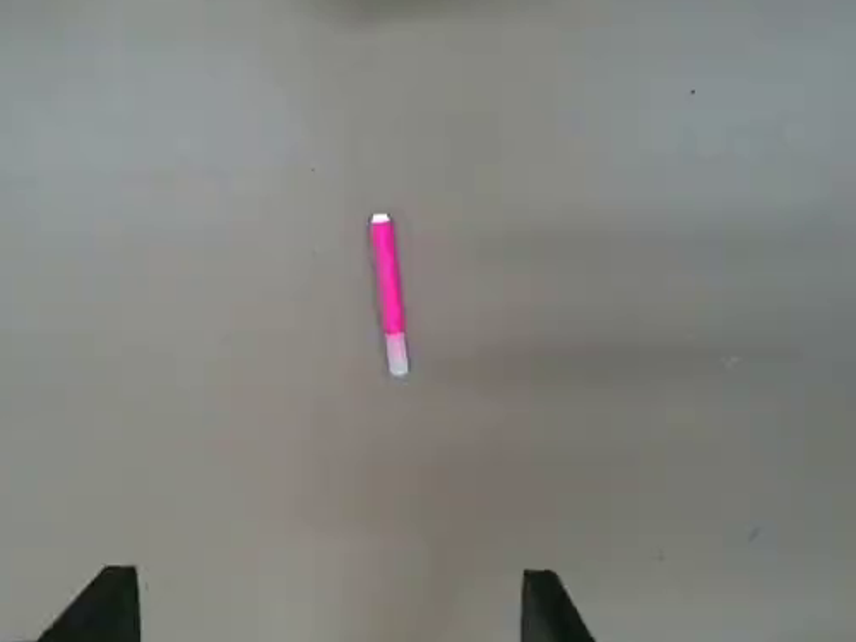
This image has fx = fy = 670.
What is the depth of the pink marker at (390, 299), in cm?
55.4
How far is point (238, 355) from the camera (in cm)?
56.4
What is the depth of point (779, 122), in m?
0.51
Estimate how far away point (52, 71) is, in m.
0.51
